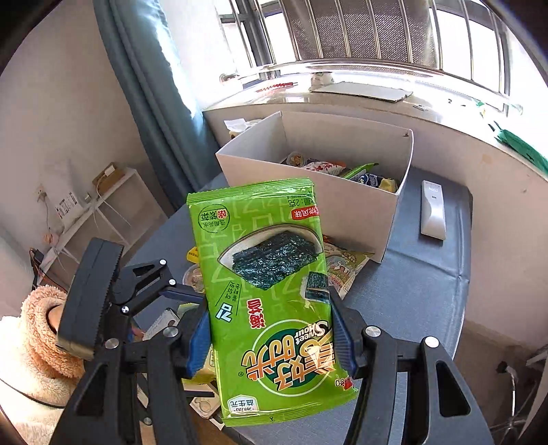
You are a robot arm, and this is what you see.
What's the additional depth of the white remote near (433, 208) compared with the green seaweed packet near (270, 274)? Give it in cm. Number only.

17

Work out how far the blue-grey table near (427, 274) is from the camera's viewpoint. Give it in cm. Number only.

23

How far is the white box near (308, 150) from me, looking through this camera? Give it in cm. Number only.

45

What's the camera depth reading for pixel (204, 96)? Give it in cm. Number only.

71

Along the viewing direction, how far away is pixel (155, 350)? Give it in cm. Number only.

6

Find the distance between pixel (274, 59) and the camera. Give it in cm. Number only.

77

